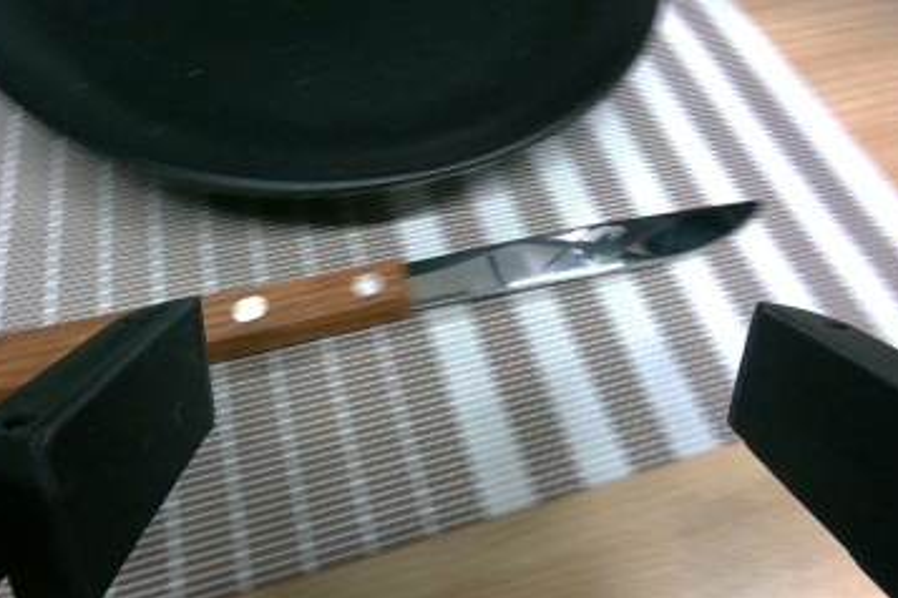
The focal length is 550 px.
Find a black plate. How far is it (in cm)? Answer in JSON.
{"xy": [303, 76], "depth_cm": 16.8}
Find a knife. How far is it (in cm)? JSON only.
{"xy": [353, 295], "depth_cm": 12.7}
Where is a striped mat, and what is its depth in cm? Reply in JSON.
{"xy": [416, 415], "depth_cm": 12.5}
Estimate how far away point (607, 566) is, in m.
0.111
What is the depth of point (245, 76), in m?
0.166
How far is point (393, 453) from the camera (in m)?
0.120
